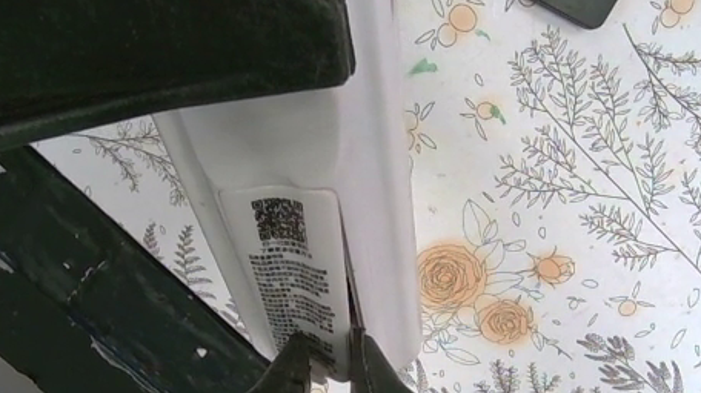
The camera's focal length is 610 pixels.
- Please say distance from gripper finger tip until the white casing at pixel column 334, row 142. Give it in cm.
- About 6.0 cm
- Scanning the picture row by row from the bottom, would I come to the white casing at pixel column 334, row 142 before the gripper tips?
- No
